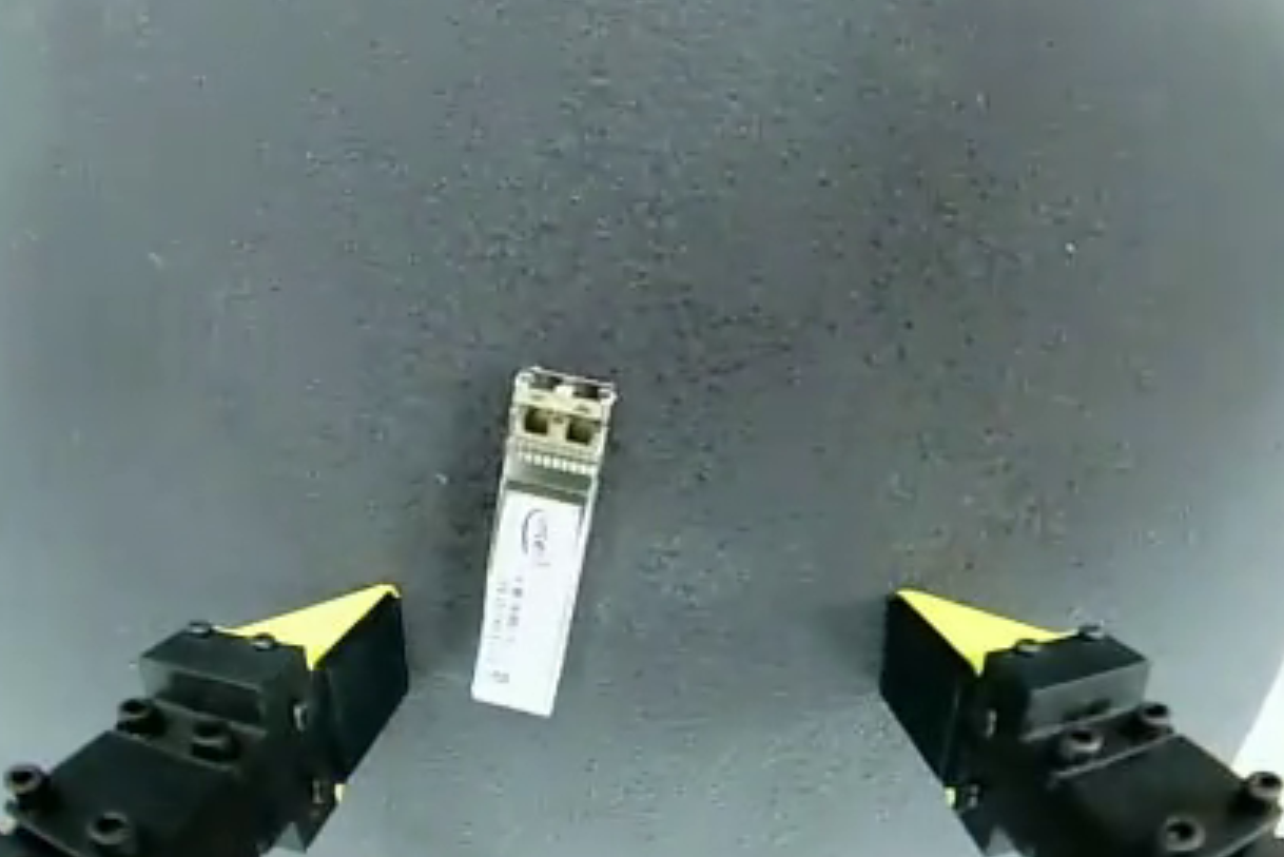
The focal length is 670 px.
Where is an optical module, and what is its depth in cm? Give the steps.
Position in the image: (542, 583)
Edges: (495, 533), (585, 550)
Apparent size = √((585 − 495)² + (550 − 533)²) = 92 px
True size ≈ 1.3 cm
Distance = focal length × true size / apparent size = 670 × 1.3 / 92 = 9.5 cm
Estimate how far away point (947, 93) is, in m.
0.10
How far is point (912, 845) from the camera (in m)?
0.10
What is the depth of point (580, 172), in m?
0.10
